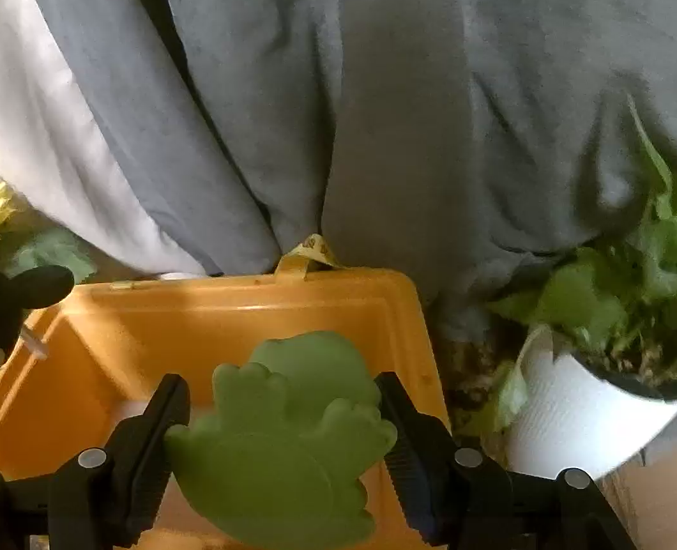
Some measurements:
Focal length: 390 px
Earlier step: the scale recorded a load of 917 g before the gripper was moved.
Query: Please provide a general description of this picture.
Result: A black two-fingered gripper holds a green, frog-like object above an orange bin, with a grey curtain behind it and a potted plant to the right.
Query: What depth would a depth sensor at the camera report for the flat green soft toy at pixel 292,451?
Result: 80mm
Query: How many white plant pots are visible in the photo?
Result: There is one white plant pot.
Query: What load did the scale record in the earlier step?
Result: 917 g
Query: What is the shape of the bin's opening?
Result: The opening is roughly rectangular with rounded corners.
